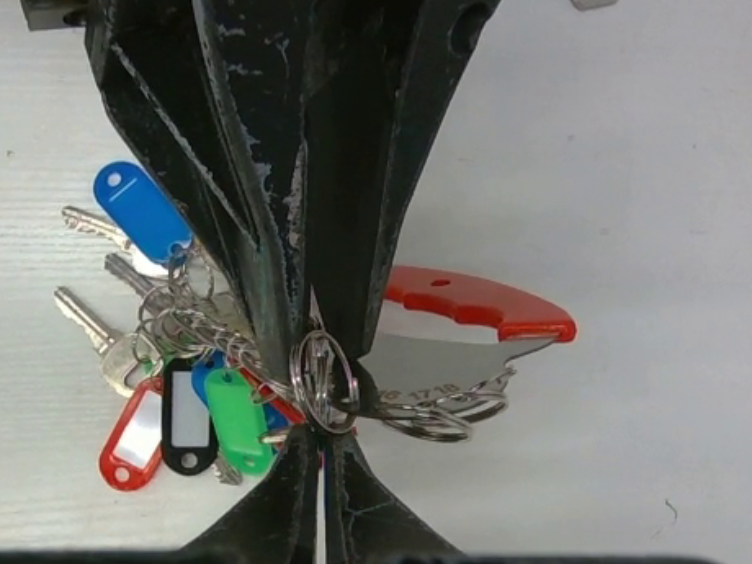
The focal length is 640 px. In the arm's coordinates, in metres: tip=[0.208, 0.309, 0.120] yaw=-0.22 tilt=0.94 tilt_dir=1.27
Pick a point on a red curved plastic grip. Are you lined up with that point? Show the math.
Red curved plastic grip: pixel (468, 299)
Going straight down, the gripper lands at: (294, 418)
Error right in the image ≈ 0.046 m
Error up in the image ≈ 0.038 m
Image right, in the arm's axes = (cos(yaw), sin(yaw)) = (cos(-0.22), sin(-0.22)) = (0.976, -0.218)
Image up, in the arm's axes = (-sin(yaw), cos(yaw)) = (0.218, 0.976)
Move = error right · image right + error up · image up = 0.046 · (0.976, -0.218) + 0.038 · (0.218, 0.976) = (0.053, 0.027) m
Target = tip + move = (0.208, 0.309) + (0.053, 0.027) = (0.261, 0.336) m
Distance to move = √(0.053² + 0.027²) = 0.059 m
Lined up (within 0.02 m)? 0.059 ≥ 0.02, so no
